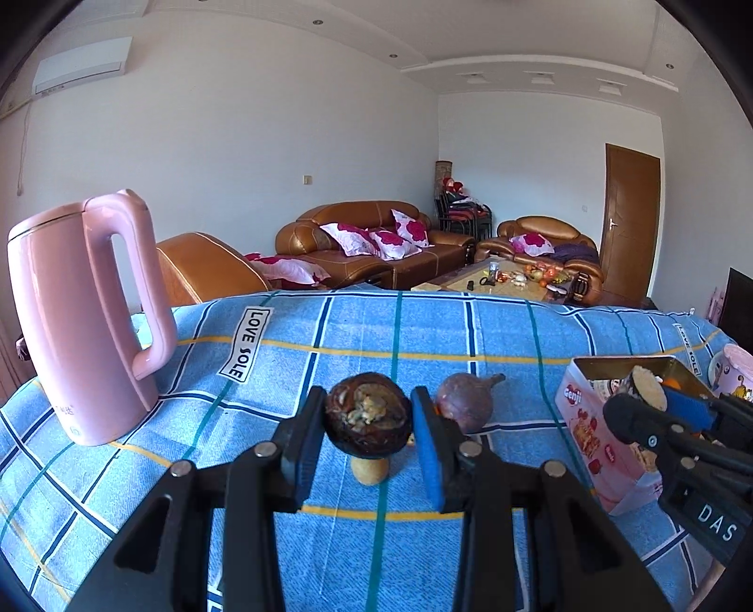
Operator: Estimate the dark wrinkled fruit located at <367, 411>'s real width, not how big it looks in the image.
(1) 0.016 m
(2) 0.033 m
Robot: 2
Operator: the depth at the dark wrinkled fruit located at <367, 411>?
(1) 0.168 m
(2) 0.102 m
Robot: 2
